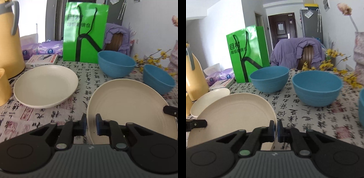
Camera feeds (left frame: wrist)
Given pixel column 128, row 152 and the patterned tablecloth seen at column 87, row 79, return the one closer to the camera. pixel column 128, row 152
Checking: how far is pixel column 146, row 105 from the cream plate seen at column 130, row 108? around 4.3 centimeters
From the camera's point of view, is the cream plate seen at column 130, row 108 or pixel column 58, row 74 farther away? pixel column 58, row 74
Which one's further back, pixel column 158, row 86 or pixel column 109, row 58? pixel column 109, row 58
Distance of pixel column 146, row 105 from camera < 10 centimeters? nope
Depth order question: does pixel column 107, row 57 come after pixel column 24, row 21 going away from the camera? nope
